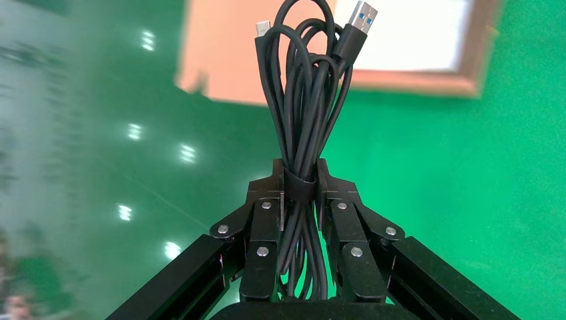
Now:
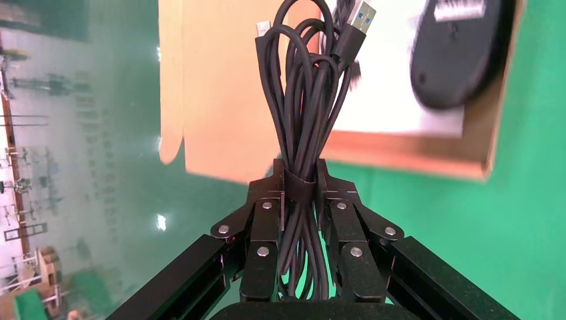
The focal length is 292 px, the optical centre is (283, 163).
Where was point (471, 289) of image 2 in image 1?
on the gripper
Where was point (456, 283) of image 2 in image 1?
on the gripper
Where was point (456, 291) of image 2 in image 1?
on the gripper
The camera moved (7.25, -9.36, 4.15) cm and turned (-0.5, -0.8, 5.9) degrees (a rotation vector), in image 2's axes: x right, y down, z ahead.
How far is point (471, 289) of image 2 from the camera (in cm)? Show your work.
In image 1: it moves with the camera, so can't triangulate
Depth by eye ≈ 8.2 cm
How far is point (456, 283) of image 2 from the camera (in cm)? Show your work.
In image 1: it moves with the camera, so can't triangulate
Depth by eye ≈ 8.4 cm
